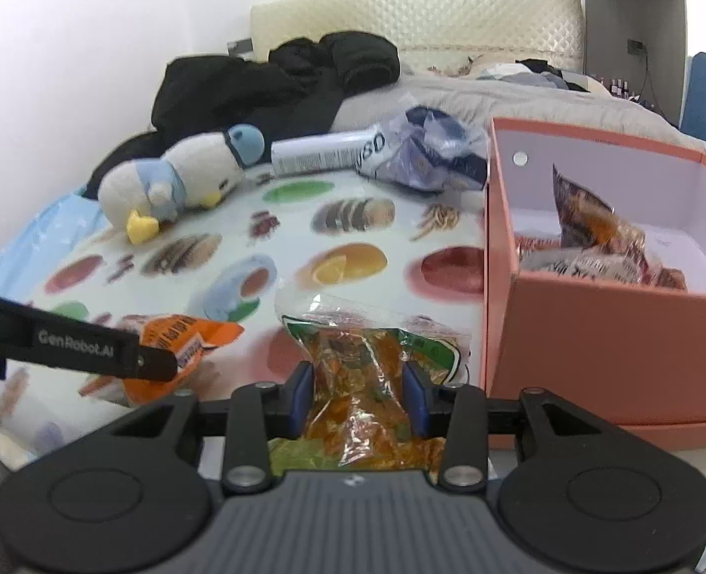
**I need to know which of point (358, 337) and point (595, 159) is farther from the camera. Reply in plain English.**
In terms of distance to the camera, between point (358, 337) and point (595, 159) the larger belongs to point (595, 159).

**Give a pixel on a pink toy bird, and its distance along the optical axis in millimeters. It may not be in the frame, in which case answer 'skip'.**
skip

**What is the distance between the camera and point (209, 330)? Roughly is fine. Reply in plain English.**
Along the camera's viewing axis, point (209, 330) is 226 mm out.

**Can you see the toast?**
no

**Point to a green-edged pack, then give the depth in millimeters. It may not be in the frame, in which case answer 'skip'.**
(364, 371), 137 mm

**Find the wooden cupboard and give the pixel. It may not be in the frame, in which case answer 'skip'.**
skip

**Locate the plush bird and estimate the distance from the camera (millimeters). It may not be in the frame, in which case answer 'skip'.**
(175, 182), 448 mm

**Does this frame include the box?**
yes

